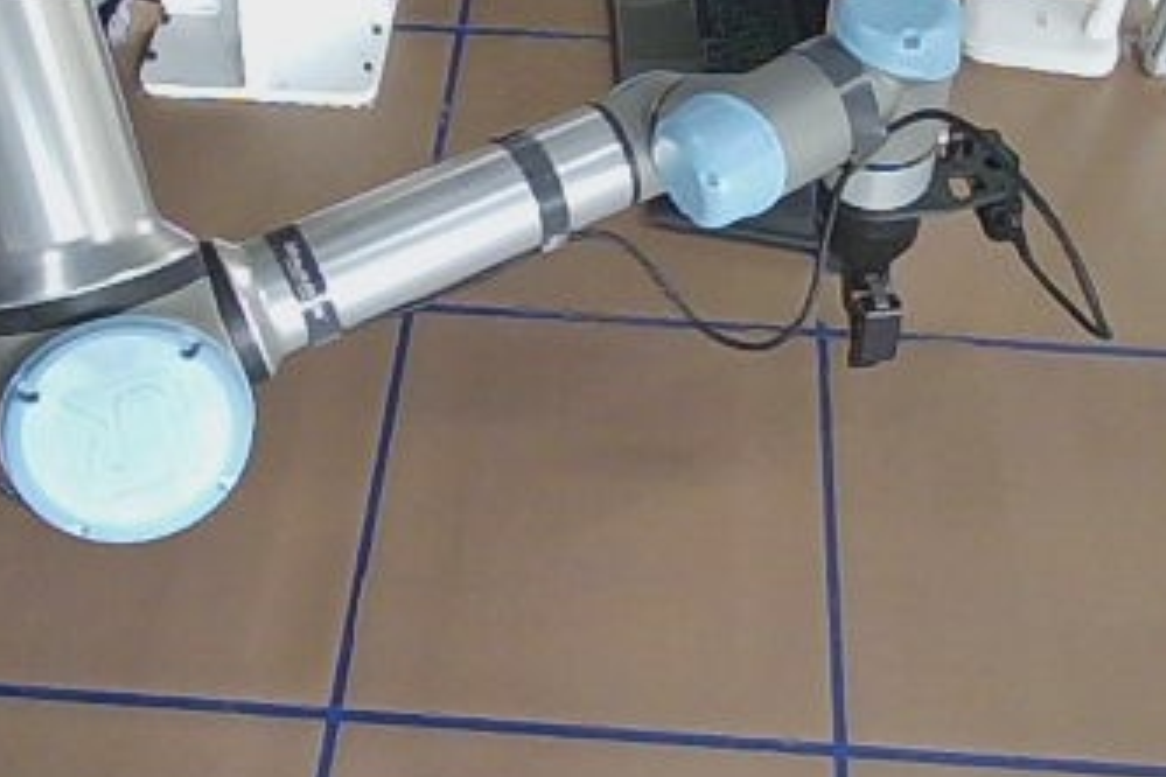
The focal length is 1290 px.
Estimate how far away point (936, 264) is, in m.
1.287
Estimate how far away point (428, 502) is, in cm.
113.1
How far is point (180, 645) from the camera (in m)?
1.057
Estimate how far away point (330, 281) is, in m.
0.792
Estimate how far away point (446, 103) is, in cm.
140.8
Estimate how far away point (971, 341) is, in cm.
123.5
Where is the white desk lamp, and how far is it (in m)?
(1010, 29), 1.450 m
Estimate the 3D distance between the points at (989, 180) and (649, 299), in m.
0.435
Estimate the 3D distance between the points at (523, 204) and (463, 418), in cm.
39.3
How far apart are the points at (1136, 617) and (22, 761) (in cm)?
90.1
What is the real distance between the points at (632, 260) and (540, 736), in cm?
48.7
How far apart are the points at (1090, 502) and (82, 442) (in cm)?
86.4
